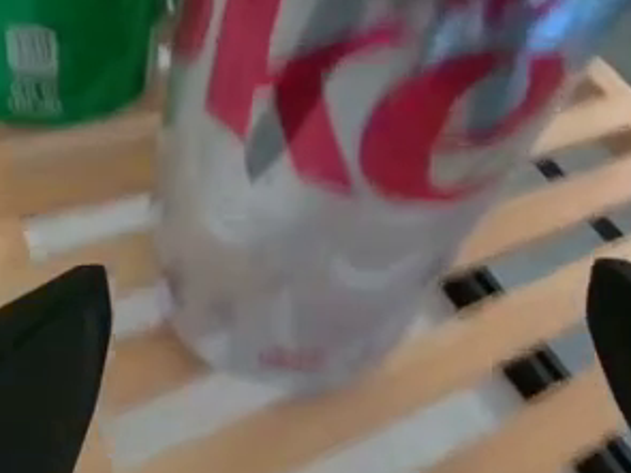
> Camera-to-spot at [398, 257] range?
122 mm
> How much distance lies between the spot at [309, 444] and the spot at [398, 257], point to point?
55 mm
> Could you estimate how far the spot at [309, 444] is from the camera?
155 mm
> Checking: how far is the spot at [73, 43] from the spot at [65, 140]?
35 mm
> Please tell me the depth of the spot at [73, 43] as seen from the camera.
154 mm
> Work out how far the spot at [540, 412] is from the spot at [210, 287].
91 mm
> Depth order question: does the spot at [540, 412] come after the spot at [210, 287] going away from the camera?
yes
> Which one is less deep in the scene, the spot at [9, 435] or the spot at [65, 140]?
the spot at [9, 435]
